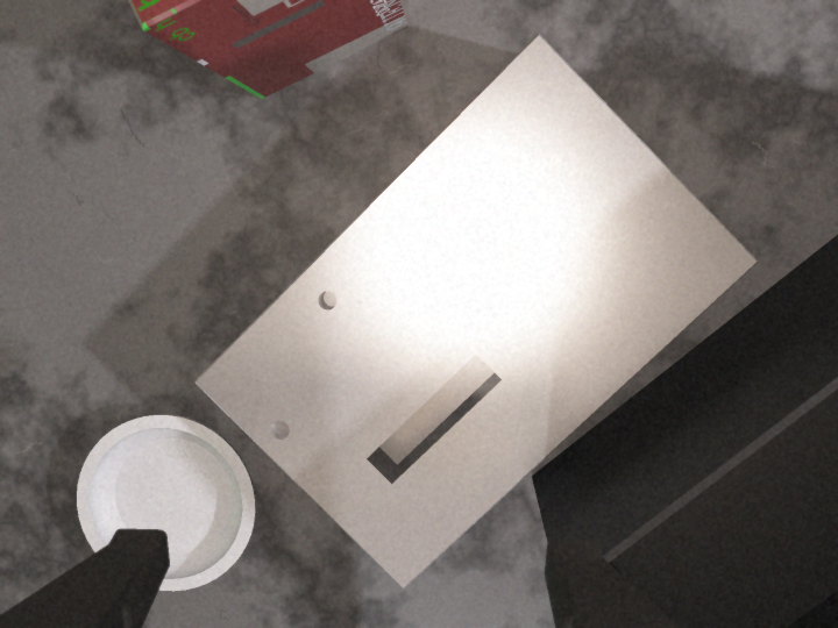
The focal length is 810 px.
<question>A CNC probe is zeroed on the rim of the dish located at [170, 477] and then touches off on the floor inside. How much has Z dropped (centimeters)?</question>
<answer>0.7 cm</answer>
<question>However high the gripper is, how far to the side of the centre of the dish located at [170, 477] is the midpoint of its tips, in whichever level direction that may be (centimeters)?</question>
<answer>8.2 cm</answer>
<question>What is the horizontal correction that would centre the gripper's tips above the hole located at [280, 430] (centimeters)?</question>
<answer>3.4 cm</answer>
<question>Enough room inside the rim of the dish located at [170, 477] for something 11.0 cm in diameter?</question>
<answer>no</answer>
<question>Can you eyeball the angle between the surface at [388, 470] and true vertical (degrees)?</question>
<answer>0°</answer>
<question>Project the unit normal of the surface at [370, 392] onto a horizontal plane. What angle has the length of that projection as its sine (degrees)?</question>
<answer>0°</answer>
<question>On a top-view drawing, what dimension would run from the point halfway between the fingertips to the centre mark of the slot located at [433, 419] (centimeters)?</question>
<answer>1.2 cm</answer>
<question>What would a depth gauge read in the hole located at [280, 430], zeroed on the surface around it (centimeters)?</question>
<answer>0.4 cm</answer>
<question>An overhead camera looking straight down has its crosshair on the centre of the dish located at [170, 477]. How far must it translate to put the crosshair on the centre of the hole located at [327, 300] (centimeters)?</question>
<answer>9.0 cm</answer>
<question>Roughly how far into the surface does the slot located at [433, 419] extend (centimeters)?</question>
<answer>1.9 cm</answer>
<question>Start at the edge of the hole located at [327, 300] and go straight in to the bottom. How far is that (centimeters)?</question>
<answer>0.9 cm</answer>
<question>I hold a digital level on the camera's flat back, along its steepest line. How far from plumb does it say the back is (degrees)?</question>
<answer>82°</answer>
